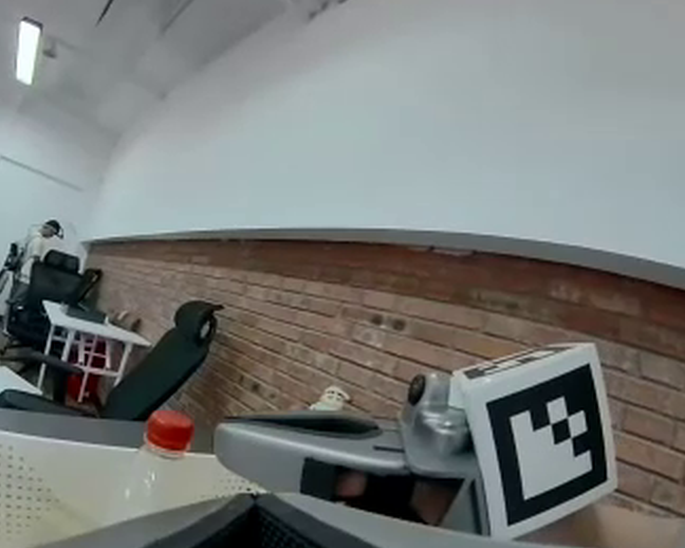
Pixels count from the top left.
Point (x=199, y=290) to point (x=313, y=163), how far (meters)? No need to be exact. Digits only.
0.88
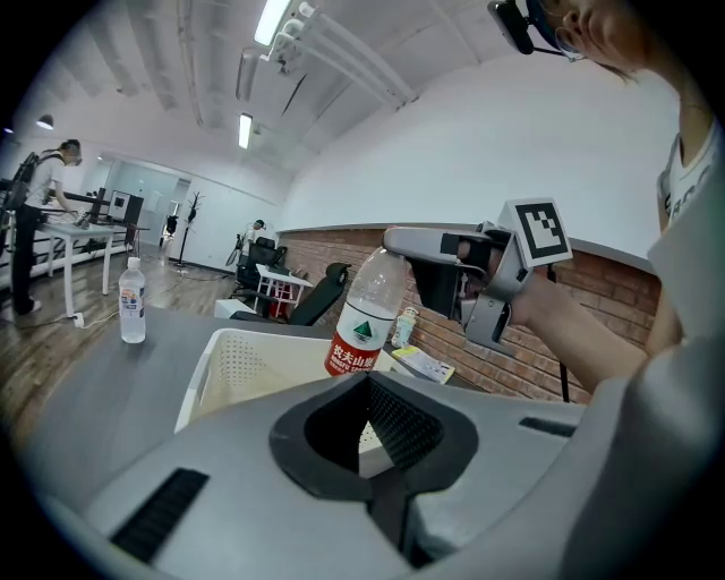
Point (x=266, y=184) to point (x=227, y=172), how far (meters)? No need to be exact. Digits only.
1.06
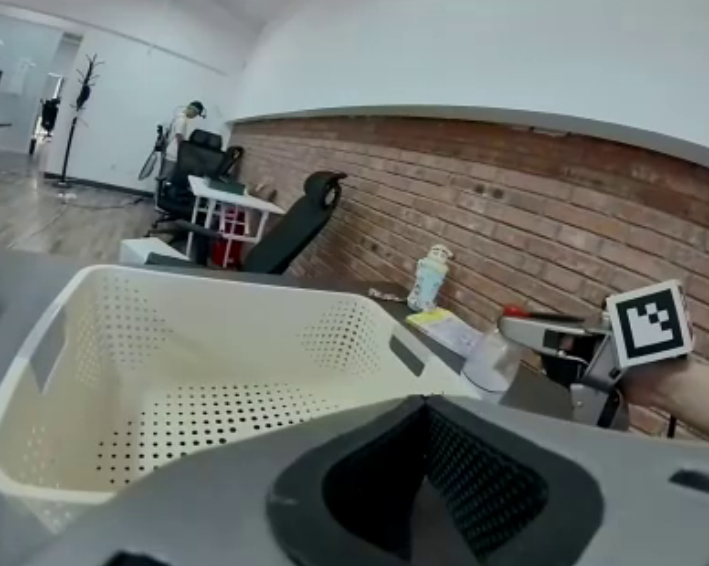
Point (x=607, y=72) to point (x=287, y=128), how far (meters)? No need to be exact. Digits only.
2.24
